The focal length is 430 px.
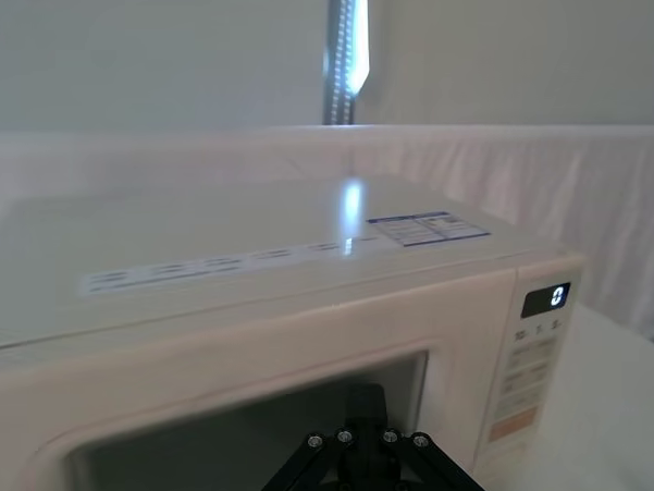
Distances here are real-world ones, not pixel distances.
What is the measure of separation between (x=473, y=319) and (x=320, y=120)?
0.606m

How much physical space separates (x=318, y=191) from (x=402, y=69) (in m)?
0.498

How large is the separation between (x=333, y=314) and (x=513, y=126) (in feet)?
2.124

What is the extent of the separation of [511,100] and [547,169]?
29.0cm

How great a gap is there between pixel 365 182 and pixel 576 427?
38.4cm

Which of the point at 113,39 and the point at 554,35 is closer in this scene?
the point at 113,39

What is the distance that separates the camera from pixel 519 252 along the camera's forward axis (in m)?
0.343

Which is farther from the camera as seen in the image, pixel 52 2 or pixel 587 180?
pixel 587 180

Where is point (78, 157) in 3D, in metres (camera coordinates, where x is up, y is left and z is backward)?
(0.099, 0.277, -0.484)

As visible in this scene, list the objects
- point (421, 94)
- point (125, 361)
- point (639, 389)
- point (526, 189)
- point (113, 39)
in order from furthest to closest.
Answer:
point (421, 94), point (526, 189), point (113, 39), point (639, 389), point (125, 361)

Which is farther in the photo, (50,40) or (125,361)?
(50,40)

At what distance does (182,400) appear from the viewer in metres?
0.228

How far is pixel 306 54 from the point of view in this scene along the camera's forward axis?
2.528 feet

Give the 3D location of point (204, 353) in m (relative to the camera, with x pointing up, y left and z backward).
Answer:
(-0.055, 0.063, -0.223)

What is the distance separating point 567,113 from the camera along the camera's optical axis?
111.2cm

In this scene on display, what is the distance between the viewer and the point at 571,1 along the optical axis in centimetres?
97.0

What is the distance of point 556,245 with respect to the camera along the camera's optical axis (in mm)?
360

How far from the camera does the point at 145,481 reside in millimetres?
247

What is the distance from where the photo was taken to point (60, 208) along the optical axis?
1.295ft

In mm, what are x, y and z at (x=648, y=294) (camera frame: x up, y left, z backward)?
(-134, -876, -1147)

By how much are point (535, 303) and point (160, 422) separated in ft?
0.920

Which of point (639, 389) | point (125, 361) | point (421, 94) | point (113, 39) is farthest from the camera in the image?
point (421, 94)

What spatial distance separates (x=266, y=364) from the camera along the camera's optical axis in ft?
0.796
